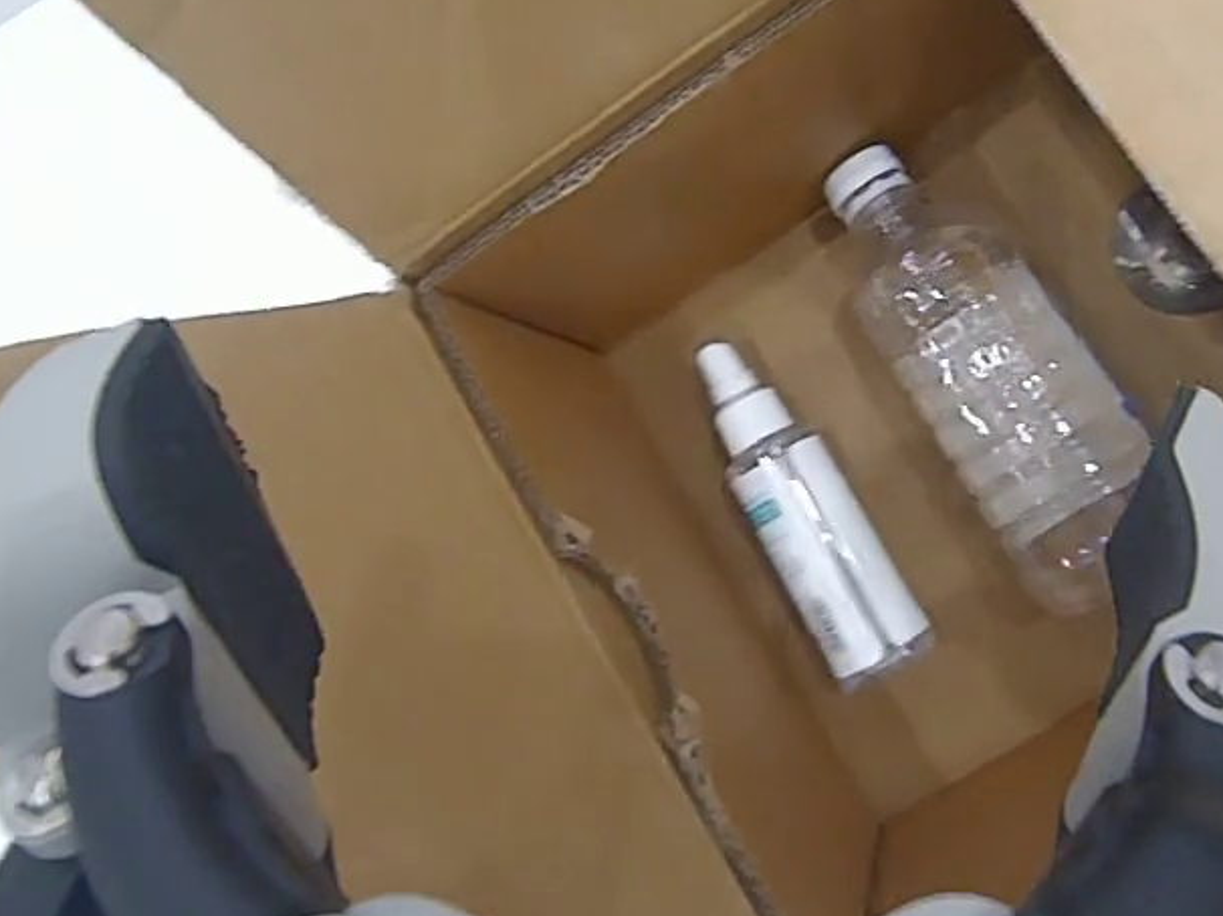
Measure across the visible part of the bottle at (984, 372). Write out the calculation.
Physical size ≈ 6.1 cm
Endpoints: (923, 412), (1066, 321)
Apparent size = sqrt((1066 - 923)^2 + (412 - 321)^2) = 169 px
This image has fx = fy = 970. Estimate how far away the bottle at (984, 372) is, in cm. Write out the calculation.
Depth = focal length * physical size / apparent size = 970 * 6.1 / 169 = 35.0 cm
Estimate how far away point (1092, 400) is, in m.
0.34
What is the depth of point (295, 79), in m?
0.25
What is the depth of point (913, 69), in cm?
34.0
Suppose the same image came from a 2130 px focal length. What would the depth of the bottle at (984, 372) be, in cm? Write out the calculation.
Depth = focal length * physical size / apparent size = 2130 * 6.1 / 169 = 76.9 cm
